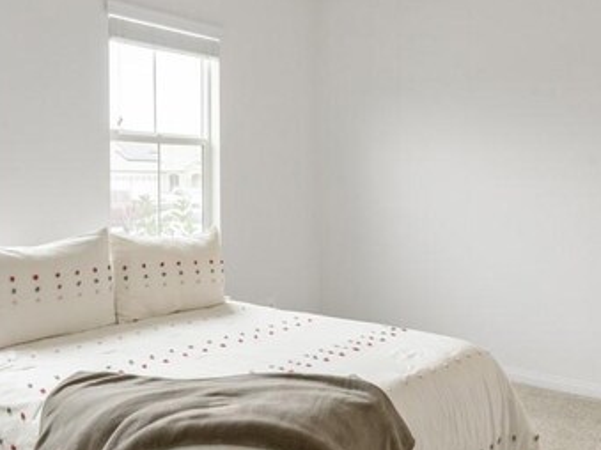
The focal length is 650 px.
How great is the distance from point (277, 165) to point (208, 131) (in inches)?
25.3

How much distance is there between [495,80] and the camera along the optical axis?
13.1 ft

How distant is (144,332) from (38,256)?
521 millimetres

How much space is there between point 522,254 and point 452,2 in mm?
1602

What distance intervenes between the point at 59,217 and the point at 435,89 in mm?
2485

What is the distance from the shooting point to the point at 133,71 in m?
3.51

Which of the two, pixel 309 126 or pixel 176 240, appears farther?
pixel 309 126

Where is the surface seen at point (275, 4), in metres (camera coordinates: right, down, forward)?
(-0.17, -1.50, 4.38)

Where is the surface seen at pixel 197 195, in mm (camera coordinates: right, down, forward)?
(-638, -182, 3964)

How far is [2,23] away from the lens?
9.20 ft

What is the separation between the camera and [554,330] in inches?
153

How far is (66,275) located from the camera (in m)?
2.55

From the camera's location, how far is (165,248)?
9.84 ft

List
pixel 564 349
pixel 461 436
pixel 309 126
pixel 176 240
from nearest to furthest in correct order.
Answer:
pixel 461 436 < pixel 176 240 < pixel 564 349 < pixel 309 126

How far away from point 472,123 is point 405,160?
50 centimetres

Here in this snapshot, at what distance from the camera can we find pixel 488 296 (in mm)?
4110

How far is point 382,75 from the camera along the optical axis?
4.46 metres

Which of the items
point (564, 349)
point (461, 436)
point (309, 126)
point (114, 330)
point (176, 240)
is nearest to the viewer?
point (461, 436)

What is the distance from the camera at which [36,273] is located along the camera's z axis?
246cm

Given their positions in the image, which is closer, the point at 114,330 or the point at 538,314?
the point at 114,330

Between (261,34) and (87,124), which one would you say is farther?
(261,34)

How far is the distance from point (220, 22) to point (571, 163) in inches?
86.3

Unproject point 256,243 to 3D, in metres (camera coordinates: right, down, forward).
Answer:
(-0.30, 0.12, 4.28)
